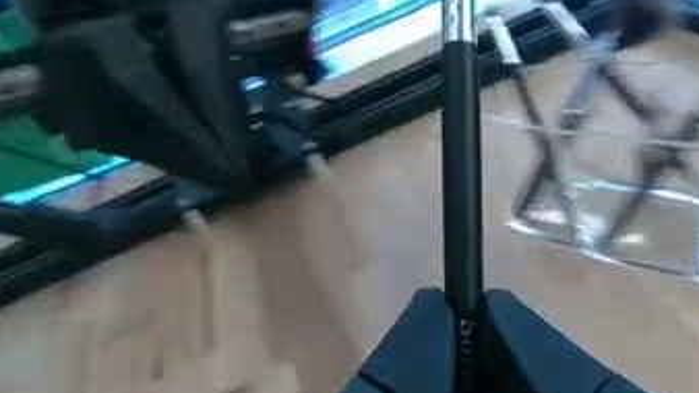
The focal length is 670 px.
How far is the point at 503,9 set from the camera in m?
0.65

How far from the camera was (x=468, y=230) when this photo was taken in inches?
3.95

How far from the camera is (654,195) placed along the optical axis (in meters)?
0.35

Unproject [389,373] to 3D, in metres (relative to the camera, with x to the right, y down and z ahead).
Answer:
(0.005, 0.020, 0.075)

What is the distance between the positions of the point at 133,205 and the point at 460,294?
515 millimetres

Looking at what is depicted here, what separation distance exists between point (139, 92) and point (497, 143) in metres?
0.30

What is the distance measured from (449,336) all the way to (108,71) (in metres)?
0.20

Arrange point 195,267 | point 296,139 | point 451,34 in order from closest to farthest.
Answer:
point 451,34
point 195,267
point 296,139

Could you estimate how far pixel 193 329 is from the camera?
0.43 meters

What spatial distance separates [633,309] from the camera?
0.31 meters

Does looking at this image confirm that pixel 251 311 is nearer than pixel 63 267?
Yes

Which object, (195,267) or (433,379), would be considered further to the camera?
(195,267)

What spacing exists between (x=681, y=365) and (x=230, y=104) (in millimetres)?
213

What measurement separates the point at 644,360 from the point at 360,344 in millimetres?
145

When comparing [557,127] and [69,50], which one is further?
[557,127]

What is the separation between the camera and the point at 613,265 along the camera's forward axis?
1.093 ft

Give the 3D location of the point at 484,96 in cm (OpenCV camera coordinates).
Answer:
(11.5, -8.5, 56.1)

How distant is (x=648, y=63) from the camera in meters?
0.50

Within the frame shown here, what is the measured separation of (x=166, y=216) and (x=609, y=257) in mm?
359

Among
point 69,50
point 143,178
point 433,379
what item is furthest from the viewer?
point 143,178

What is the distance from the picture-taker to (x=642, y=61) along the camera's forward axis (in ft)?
1.67

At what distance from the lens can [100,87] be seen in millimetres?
256

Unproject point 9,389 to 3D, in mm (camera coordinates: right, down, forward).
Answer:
(-220, 126, 454)
